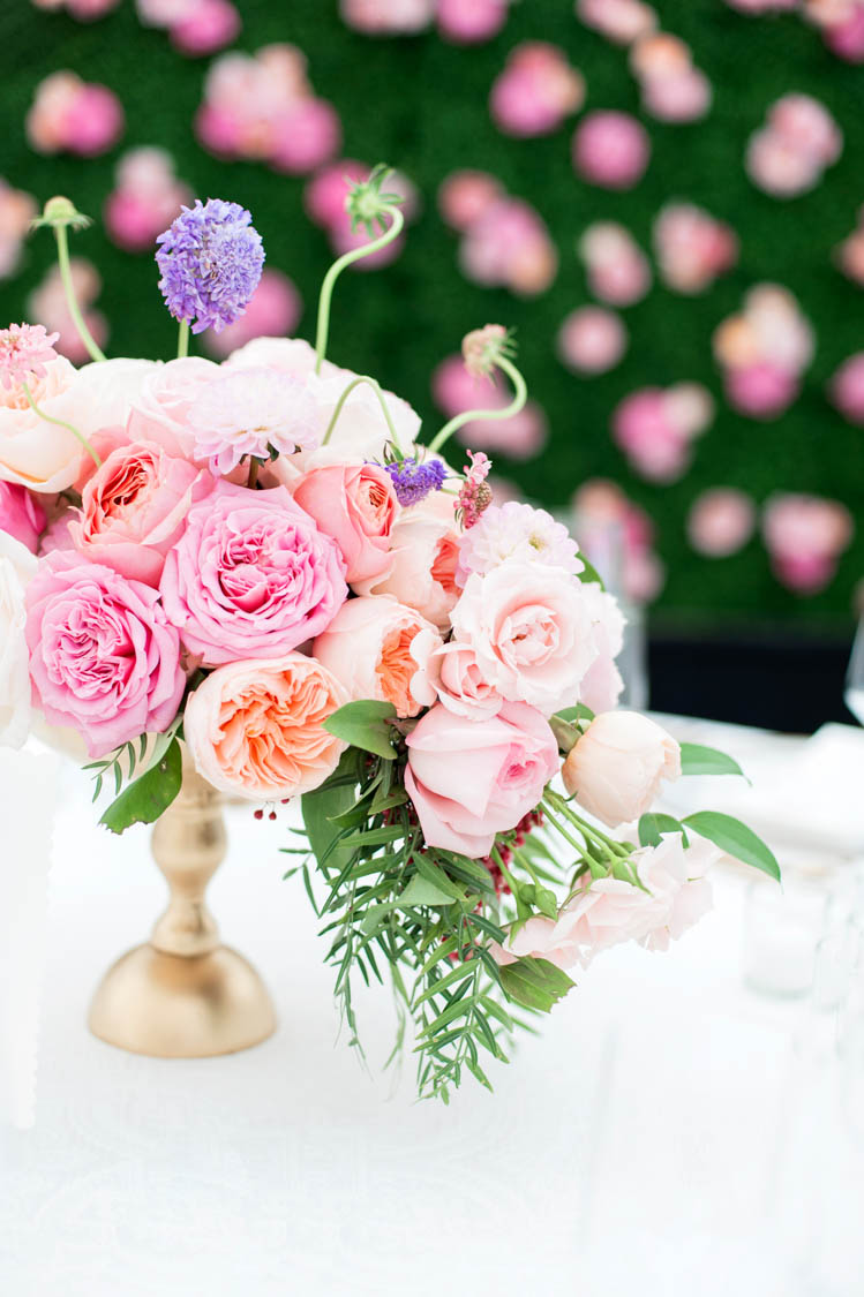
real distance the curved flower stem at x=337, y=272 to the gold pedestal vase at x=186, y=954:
37.4 cm
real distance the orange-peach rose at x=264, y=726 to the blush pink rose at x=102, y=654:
7.9 cm
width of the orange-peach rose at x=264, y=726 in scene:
7.4 cm
